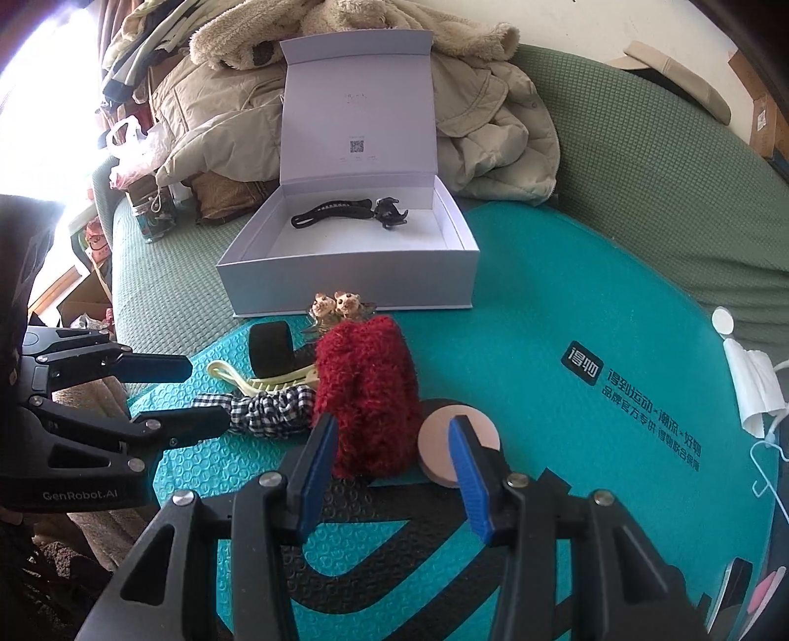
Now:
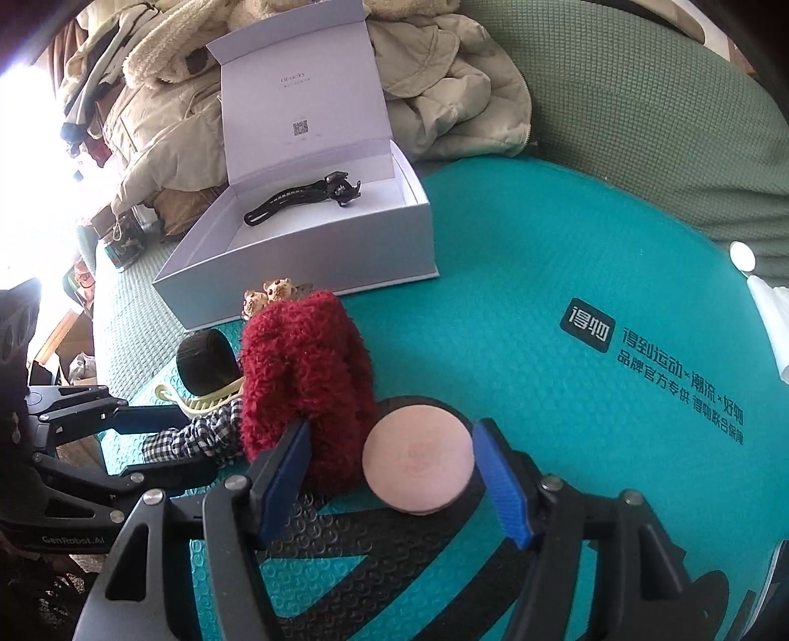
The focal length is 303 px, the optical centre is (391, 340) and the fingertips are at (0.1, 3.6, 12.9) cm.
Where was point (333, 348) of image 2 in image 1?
[395, 364]
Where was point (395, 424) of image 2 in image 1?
[438, 421]
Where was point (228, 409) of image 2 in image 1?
[295, 395]
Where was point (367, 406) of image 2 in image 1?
[416, 409]
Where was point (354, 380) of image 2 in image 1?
[407, 390]
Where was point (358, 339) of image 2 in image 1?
[409, 356]
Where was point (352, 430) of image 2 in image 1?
[404, 428]
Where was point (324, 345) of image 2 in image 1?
[388, 361]
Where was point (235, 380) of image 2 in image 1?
[298, 369]
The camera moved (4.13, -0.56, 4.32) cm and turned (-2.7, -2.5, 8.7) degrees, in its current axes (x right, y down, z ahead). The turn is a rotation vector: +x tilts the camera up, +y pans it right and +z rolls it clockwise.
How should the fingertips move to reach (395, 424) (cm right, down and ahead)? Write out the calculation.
In image 1: (438, 421)
Lens distortion: small
With the camera's turn undone = (438, 421) rotated by (2.7, 2.5, -8.7) degrees = (462, 398)
Parallax in x = 462 − 395 = 67 px
Pixels from centre = 462 − 391 = 71 px
Depth = (focal length × move right − pixels from centre × move ahead) / parallax = (303 × 4.13 − 71 × 4.32) / 67 = (1251.39 − 306.72) / 67 = 944.67 / 67 = 14.1 cm
Right of the camera = (x − centre x) × depth / focal length = (395 − 391) × 14.1 / 303 = 0.2 cm
Down from the camera = (y − centre y) × depth / focal length = (424 − 340) × 14.1 / 303 = 3.9 cm
Offset = (right, down, depth) − fingertips = (0.2, 3.9, 14.1) − (0.1, 3.6, 12.9) = (0.1, 0.3, 1.2) cm
Between the fingers? maybe
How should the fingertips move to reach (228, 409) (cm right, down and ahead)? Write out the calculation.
In image 1: (295, 395)
Lens distortion: too large to triangulate
Estimated depth ≈ 14.1 cm
Right of the camera ≈ -8.7 cm
Down from the camera ≈ 3.6 cm
Offset = (right, down, depth) − fingertips = (-8.7, 3.6, 14.1) − (0.1, 3.6, 12.9) = (-8.8, 0.0, 1.2) cm
Between the fingers? no
